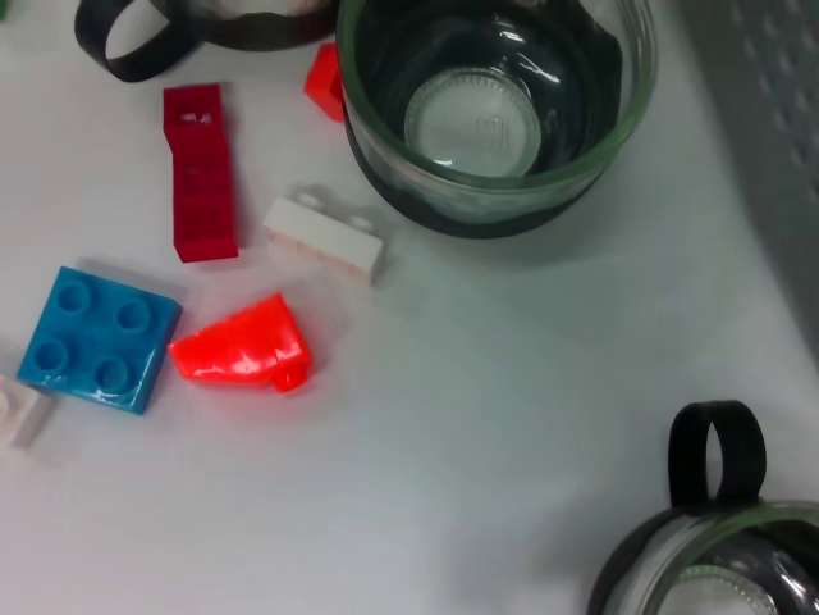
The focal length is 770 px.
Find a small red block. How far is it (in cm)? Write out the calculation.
Position in the image: (323, 86)
Endpoints: (321, 45), (324, 110)
Size in the image = sqrt((324 - 321)^2 + (110 - 45)^2) = 65 px
Actual size ≈ 1.8 cm
Distance from the camera = focal length * actual size / size in the image = 770 * 1.8 / 65 = 21.3 cm
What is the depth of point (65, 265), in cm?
20.8
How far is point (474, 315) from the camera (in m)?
0.211
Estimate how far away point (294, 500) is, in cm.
19.8
